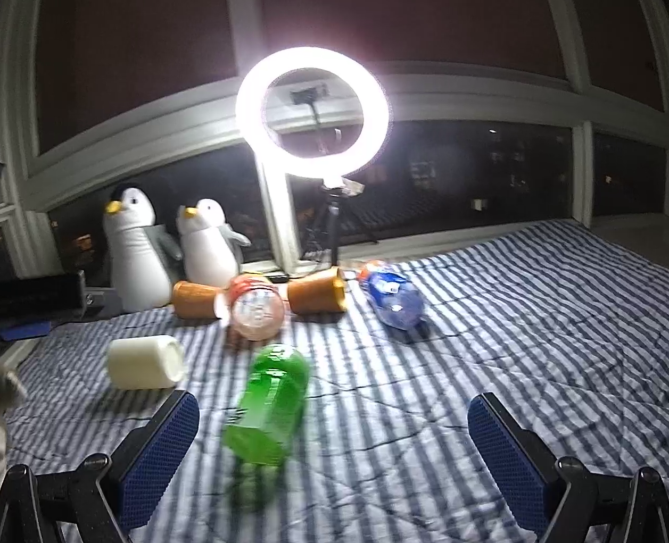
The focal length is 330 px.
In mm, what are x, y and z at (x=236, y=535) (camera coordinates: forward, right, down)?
(193, -80, 211)

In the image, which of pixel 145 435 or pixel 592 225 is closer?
pixel 145 435

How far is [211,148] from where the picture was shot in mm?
670

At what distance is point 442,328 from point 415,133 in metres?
0.510

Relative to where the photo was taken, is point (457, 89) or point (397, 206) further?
point (397, 206)

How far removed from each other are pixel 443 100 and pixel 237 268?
1.994 ft

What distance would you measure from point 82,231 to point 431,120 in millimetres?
955

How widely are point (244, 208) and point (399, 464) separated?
64.9 centimetres

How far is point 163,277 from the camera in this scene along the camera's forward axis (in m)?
0.648

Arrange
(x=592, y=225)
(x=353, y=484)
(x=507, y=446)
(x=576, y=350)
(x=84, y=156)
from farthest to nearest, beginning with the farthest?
1. (x=592, y=225)
2. (x=84, y=156)
3. (x=576, y=350)
4. (x=353, y=484)
5. (x=507, y=446)

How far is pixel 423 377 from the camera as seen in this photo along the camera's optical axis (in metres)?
0.353

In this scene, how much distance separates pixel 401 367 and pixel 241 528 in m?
0.255

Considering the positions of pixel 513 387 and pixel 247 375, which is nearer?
pixel 513 387

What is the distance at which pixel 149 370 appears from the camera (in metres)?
0.366

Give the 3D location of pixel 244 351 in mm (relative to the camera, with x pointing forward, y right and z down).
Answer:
(456, -132, 116)

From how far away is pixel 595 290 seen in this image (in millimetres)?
425

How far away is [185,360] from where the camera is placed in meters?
0.449

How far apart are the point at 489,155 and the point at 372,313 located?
0.579 metres

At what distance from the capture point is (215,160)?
69.7 centimetres

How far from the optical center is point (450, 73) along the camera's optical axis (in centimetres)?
65.2

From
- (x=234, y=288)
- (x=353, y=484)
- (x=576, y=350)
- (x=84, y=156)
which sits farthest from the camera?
(x=84, y=156)

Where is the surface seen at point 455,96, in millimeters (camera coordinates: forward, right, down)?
(654, 281, -415)

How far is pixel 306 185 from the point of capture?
728mm
